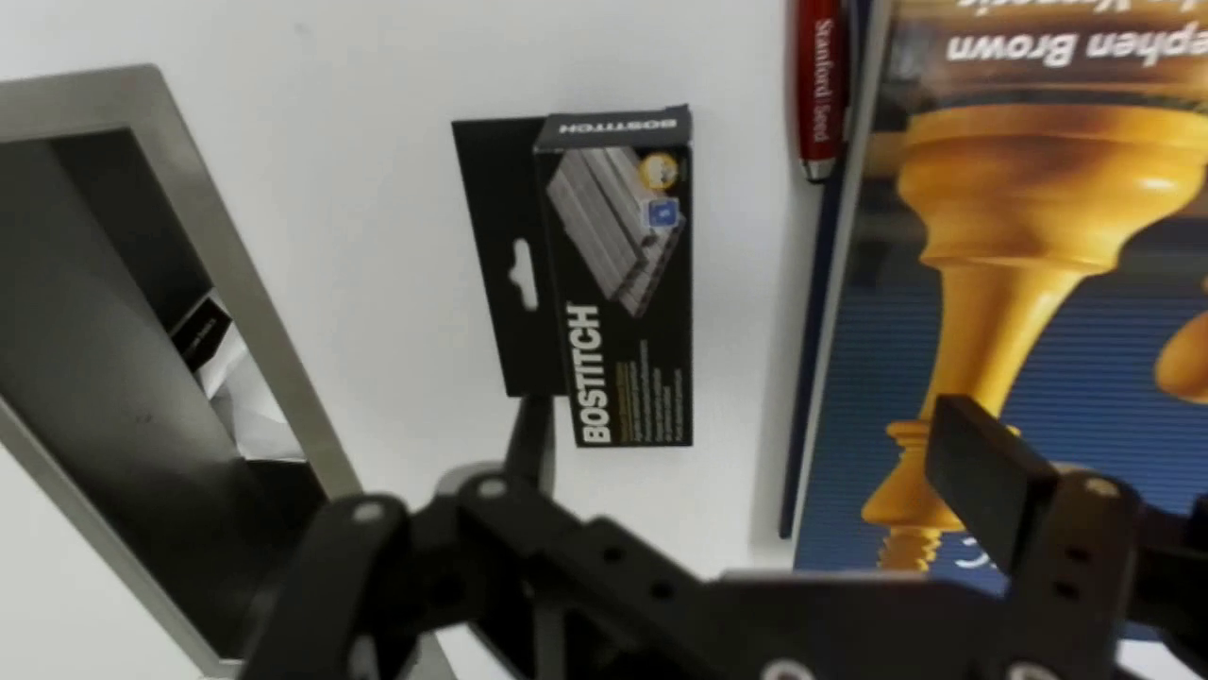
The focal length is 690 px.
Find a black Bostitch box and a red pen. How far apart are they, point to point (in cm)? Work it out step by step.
Black Bostitch box: at (622, 283), depth ≈ 18.5 cm
Red pen: at (819, 91), depth ≈ 18.6 cm
Gap across the image ≈ 7.4 cm
Depth gap = 18.6 − 18.5 = 0.1 cm
Distance = √(gap across the image² + depth gap²) = √(7.4² + 0.1²) = 7.4 cm
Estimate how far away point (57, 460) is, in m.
0.322
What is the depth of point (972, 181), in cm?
16.5
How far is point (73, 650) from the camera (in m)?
0.425
